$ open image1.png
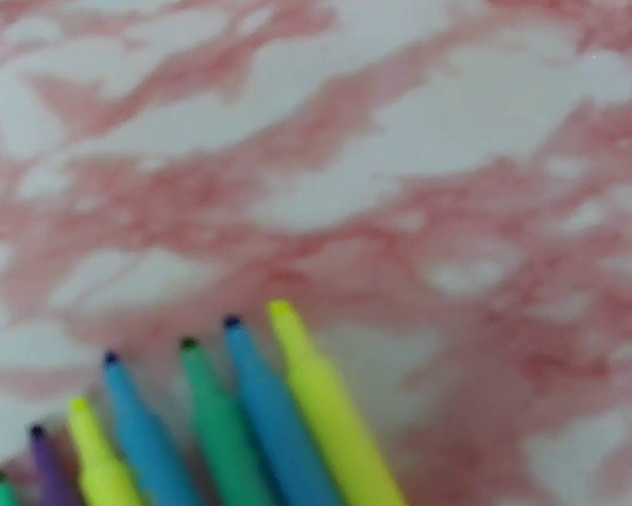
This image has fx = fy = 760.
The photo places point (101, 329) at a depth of 23.9 cm.
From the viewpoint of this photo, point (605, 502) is 20.5 cm away.
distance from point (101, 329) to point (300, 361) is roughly 6.8 cm
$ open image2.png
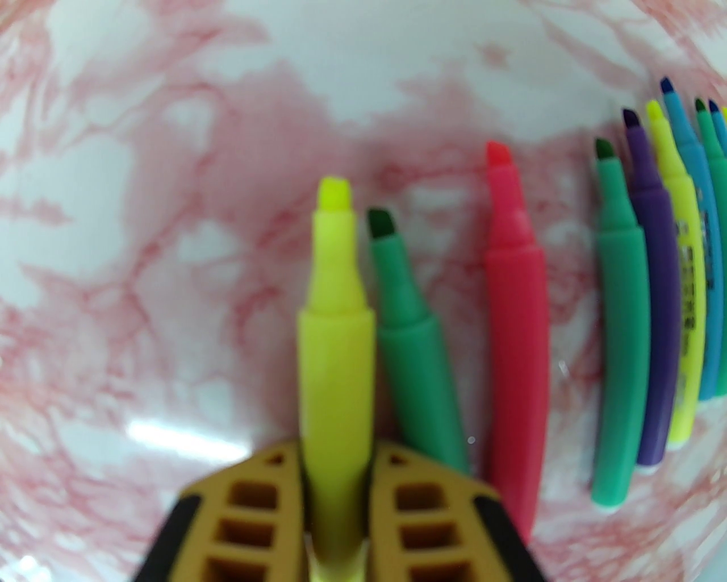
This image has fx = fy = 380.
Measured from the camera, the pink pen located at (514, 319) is 7.9 cm away.
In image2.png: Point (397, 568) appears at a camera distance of 4.4 cm.
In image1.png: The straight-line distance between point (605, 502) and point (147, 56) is 24.9 cm.
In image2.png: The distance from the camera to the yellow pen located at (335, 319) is 7.1 cm.
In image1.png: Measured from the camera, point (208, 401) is 21.1 cm away.
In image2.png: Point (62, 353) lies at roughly 9.5 cm from the camera.
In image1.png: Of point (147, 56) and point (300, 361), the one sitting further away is point (147, 56).
